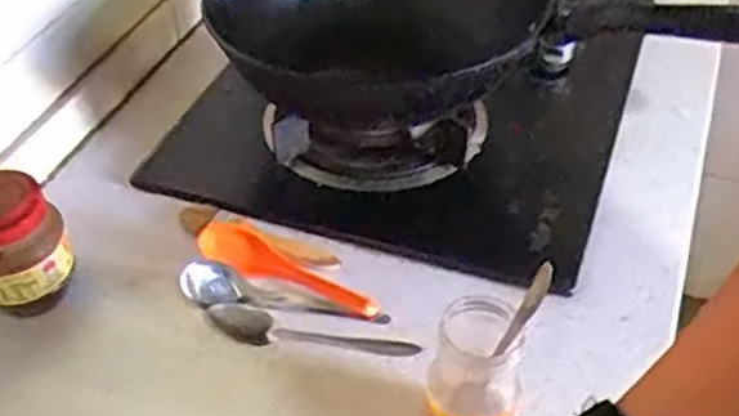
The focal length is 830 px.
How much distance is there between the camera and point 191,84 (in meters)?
0.988

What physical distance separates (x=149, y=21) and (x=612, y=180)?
0.520 m

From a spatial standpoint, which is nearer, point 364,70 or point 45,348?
point 45,348

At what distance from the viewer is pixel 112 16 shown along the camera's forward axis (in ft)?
2.827

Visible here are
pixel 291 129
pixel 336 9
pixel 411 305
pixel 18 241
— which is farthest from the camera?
pixel 336 9

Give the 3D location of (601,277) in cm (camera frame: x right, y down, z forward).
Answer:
(19.3, 5.9, 70.6)

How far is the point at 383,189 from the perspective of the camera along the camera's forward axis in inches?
30.79

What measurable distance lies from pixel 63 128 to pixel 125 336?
27.1cm

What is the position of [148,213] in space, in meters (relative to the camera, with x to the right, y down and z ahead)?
(-0.216, 0.005, 0.794)

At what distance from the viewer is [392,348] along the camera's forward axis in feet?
2.158

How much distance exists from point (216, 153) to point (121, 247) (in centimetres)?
16.3

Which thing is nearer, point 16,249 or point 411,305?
point 16,249

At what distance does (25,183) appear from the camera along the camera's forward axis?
637 mm

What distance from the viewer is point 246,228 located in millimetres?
734

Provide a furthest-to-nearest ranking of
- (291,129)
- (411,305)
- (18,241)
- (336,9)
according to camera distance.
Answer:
(336,9), (291,129), (411,305), (18,241)

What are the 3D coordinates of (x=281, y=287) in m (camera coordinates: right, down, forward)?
(-0.075, 0.068, 0.697)

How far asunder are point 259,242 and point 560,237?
269 millimetres

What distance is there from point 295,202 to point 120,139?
20.0cm

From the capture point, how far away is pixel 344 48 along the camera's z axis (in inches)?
35.08

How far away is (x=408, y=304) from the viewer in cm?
68.6

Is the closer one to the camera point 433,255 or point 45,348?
point 45,348

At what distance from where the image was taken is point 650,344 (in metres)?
0.674

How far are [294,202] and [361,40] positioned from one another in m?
0.188
